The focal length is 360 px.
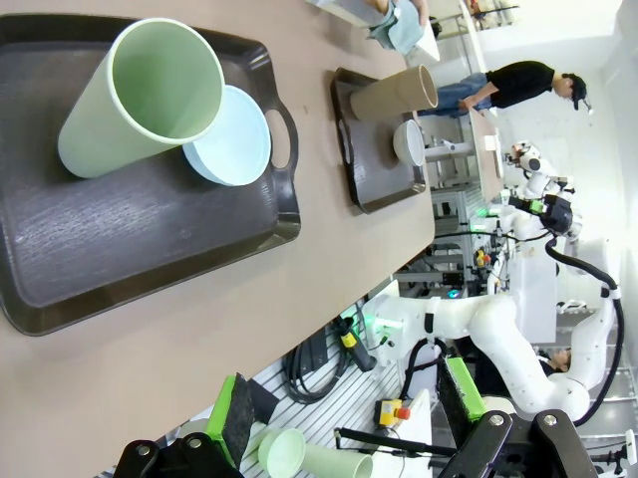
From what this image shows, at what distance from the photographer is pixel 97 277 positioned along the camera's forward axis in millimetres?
290

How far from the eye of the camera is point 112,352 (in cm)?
30.0

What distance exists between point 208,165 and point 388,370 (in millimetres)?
1001

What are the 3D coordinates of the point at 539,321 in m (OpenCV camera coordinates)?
(1.556, 0.450, 2.269)

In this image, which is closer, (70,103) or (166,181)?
(70,103)

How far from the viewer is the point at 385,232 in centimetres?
79.4

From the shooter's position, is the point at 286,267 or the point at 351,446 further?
the point at 351,446

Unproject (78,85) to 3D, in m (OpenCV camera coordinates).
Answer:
(-0.236, -0.166, 0.259)

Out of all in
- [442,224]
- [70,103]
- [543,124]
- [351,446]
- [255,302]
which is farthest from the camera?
[543,124]

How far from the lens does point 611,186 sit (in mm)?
3345

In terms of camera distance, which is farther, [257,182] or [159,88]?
[257,182]

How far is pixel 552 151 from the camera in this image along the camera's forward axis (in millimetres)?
3649

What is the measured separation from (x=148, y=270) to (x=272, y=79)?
0.309 m

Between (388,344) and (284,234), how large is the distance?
2.161 feet

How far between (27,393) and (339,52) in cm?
74.6

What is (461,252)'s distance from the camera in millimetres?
2711

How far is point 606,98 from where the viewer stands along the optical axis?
3014 millimetres

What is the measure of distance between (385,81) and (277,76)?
22.5cm

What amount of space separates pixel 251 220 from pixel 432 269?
273.1cm

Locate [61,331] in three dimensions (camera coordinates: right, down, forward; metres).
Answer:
(-0.234, 0.064, 0.256)

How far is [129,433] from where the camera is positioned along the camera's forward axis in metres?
0.304

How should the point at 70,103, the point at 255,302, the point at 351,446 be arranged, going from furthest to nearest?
the point at 351,446, the point at 255,302, the point at 70,103

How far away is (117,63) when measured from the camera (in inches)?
7.90
